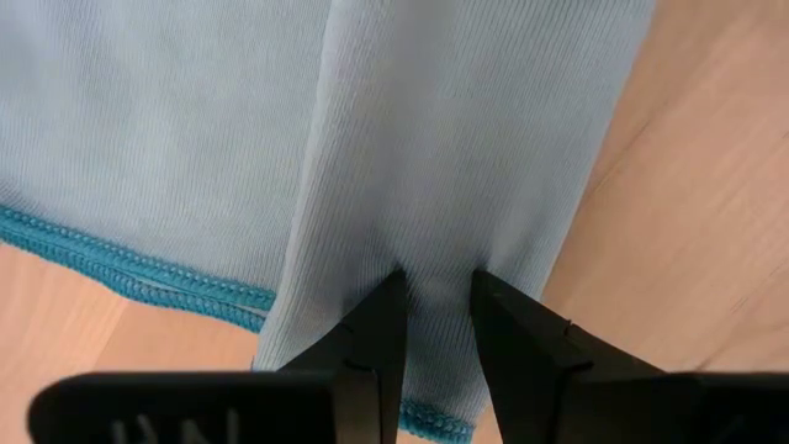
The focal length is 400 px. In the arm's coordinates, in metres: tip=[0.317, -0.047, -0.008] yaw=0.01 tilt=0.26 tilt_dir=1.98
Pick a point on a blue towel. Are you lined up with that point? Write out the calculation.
Blue towel: at (430, 267)
Where the gripper would land: (435, 295)
Gap right in the picture ≈ -0.001 m
Gap up in the picture ≈ 0.009 m
Picture right, in the arm's axes = (cos(yaw), sin(yaw)) = (cos(0.01), sin(0.01)) = (1.000, 0.010)
Picture up, in the arm's axes = (-sin(yaw), cos(yaw)) = (-0.010, 1.000)
Move = gap right * picture right + gap up * picture up = -0.001 * (1.000, 0.010) + 0.009 * (-0.010, 1.000) = (-0.001, 0.009) m
Target = tip + move = (0.317, -0.047) + (-0.001, 0.009) = (0.316, -0.038) m
Length of the move = sqrt((-0.001)^2 + 0.009^2) = 0.009 m
Lined up (within 0.02 m)? 0.009 < 0.02, so yes
